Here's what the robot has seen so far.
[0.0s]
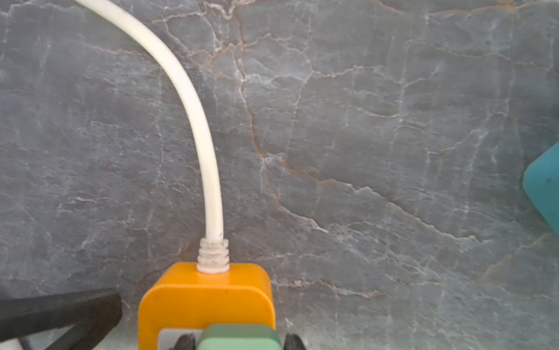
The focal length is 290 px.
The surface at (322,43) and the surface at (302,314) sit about eleven centimetres from each other.
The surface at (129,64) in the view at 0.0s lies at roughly thirteen centimetres from the camera.
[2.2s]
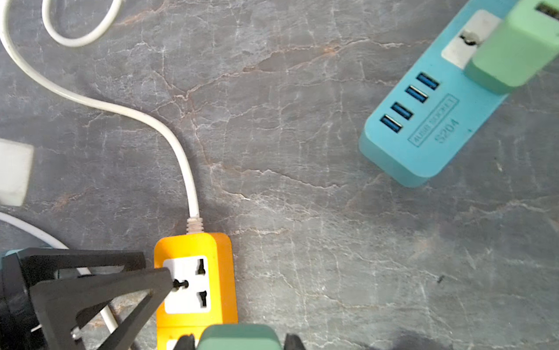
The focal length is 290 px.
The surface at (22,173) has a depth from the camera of thirteen centimetres.
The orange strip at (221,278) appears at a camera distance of nineteen centimetres.
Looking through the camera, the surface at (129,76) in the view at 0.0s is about thirteen centimetres away.
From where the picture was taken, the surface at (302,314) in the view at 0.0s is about thirteen centimetres away.
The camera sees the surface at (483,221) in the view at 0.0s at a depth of fourteen centimetres.
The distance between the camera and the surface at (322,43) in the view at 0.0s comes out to fourteen centimetres.
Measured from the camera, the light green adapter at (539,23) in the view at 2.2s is fourteen centimetres away.
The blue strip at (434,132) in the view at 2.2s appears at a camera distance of nineteen centimetres.
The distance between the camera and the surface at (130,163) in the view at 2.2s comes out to twenty-five centimetres.
